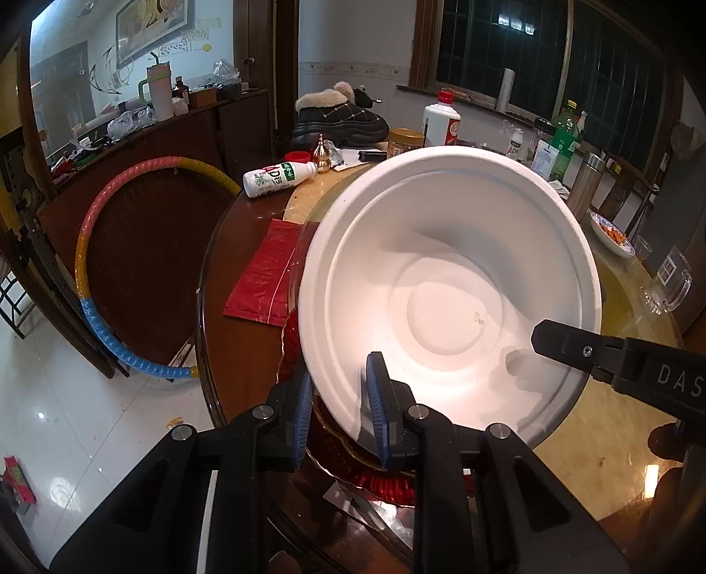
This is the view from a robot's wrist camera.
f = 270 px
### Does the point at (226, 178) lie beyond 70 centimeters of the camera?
Yes.

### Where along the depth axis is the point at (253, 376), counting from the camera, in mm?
245 millimeters.

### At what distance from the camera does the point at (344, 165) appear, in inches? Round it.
22 inches.

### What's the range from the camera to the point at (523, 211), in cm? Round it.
12 centimeters.

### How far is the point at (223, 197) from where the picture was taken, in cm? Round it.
114 centimeters.

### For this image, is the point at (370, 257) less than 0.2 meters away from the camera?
Yes.

